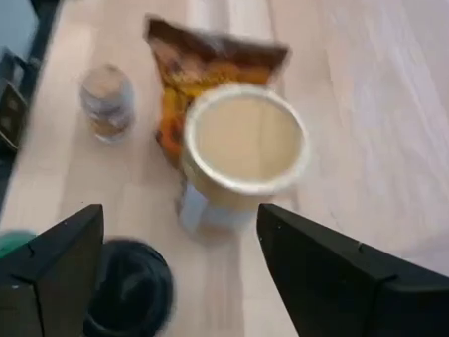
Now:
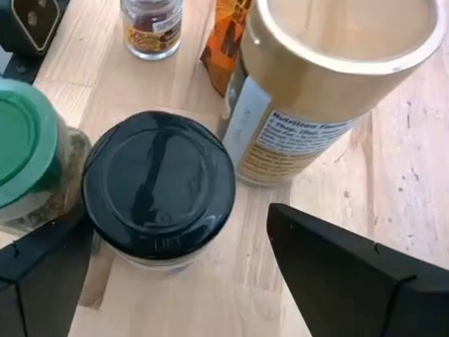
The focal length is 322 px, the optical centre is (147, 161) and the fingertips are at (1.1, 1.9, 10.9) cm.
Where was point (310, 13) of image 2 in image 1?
[225, 147]
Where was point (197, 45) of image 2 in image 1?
[150, 124]
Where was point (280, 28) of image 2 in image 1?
[206, 164]
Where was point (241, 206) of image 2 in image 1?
[201, 260]
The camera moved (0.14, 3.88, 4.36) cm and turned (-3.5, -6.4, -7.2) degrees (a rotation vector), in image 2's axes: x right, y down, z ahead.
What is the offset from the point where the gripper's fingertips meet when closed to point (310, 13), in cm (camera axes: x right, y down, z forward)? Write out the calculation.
Same point in image 1: (225, 147)
Lens distortion: small
Without the rotation = (225, 147) rotated by (3.5, 6.4, 7.2) degrees = (267, 139)
Shift in y = 139 − 13 = 126 px
Pixels from centre = 139 − 161 = -22 px
Depth = (focal length × move down − pixels from centre × move ahead) / shift = (322 × 3.88 − (-22) × 4.36) / 126 = (1249.36 − (-95.92)) / 126 = 1345.28 / 126 = 10.7 cm
Right of the camera = (x − centre x) × depth / focal length = (310 − 147) × 10.7 / 322 = 5.4 cm
Down from the camera = (y − centre y) × depth / focal length = (13 − 161) × 10.7 / 322 = -4.9 cm
From the fingertips = (right, down, depth) − fingertips = (5.4, -4.9, 10.7) − (1.1, 1.9, 10.9) = (4.3, -6.8, -0.2) cm
Would closing now pinch that exact spot? no
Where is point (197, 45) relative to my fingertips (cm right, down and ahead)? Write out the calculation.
Same point in image 1: (150, 124)
Lens distortion: small
Without the rotation = (150, 124) rotated by (3.5, 6.4, 7.2) degrees = (192, 107)
Shift in y = 107 − 45 = 62 px
Pixels from centre = 107 − 161 = -54 px
Depth = (focal length × move down − pixels from centre × move ahead) / shift = (322 × 3.88 − (-54) × 4.36) / 62 = (1249.36 − (-235.44)) / 62 = 1484.8 / 62 = 23.9 cm
Right of the camera = (x − centre x) × depth / focal length = (197 − 147) × 23.9 / 322 = 3.7 cm
Down from the camera = (y − centre y) × depth / focal length = (45 − 161) × 23.9 / 322 = -8.6 cm
From the fingertips = (right, down, depth) − fingertips = (3.7, -8.6, 23.9) − (1.1, 1.9, 10.9) = (2.6, -10.5, 13.0) cm
Would closing now pinch that exact spot? no
